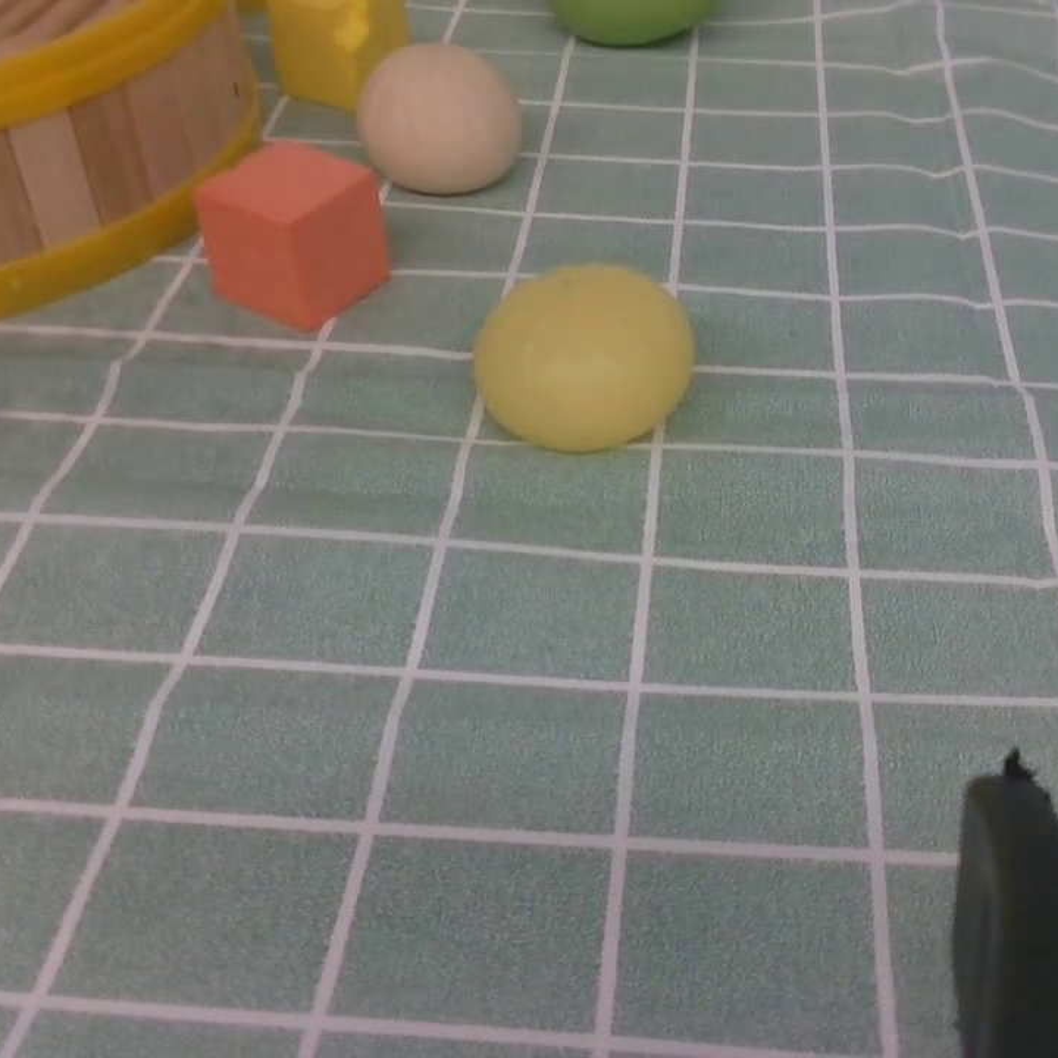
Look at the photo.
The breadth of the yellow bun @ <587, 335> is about 51 millimetres.
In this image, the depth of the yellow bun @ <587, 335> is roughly 298 millimetres.
